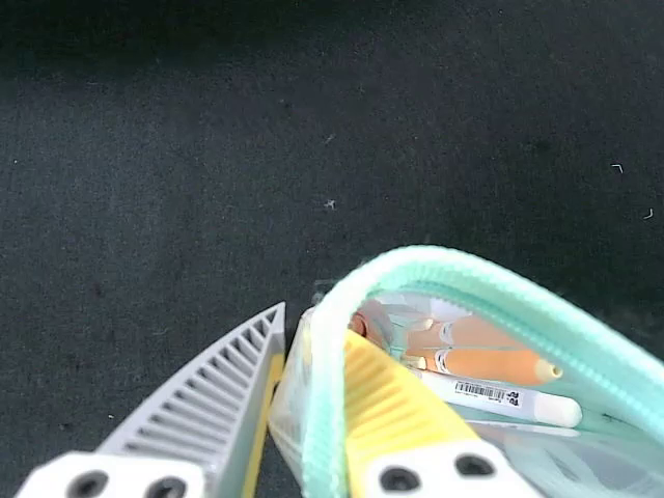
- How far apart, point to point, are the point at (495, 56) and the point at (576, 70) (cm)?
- 3.1 cm
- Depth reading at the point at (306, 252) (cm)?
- 18.3 cm
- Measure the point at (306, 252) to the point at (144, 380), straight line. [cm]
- 8.2 cm
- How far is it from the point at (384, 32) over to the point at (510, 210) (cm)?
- 8.2 cm
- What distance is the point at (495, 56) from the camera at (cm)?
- 17.5 cm
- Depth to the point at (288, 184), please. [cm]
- 17.9 cm
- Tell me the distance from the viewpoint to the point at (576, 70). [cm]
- 17.6 cm
